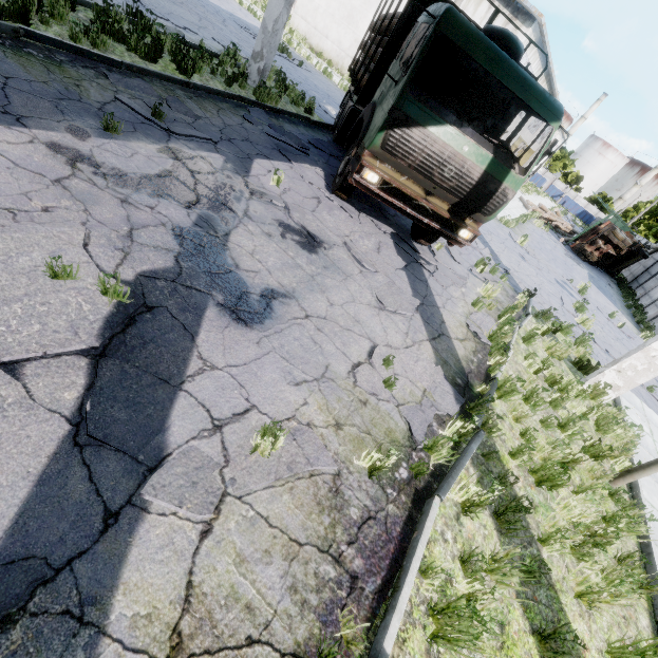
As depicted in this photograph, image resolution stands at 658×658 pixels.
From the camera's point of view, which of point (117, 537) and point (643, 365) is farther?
point (643, 365)

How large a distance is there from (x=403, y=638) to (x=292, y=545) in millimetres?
1078

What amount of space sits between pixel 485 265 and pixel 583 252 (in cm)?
2135

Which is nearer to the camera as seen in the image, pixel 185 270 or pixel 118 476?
pixel 118 476

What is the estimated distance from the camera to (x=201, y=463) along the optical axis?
2.61 meters

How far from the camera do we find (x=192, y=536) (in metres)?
2.30

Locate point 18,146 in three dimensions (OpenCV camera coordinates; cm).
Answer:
(-353, -208, 385)

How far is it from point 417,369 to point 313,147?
7612mm

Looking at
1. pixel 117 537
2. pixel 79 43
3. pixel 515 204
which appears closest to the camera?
pixel 117 537

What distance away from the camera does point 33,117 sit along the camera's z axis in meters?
4.30

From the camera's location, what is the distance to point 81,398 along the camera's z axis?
8.23ft

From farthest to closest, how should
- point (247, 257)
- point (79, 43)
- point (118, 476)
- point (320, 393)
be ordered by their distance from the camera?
point (79, 43)
point (247, 257)
point (320, 393)
point (118, 476)

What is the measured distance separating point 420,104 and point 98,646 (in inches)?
276

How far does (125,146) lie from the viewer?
491cm

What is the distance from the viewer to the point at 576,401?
665 centimetres

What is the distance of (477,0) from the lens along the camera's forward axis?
1947 centimetres

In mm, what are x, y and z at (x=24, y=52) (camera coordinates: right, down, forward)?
(-4690, -4270, 5211)

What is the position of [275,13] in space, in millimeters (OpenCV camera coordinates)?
(-1514, -8876, 9429)

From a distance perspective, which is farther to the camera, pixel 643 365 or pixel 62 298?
pixel 643 365

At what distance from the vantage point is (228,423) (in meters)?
2.95

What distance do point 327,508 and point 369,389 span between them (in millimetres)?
1512

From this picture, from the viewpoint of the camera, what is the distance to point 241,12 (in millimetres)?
20456

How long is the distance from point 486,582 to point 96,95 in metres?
8.38
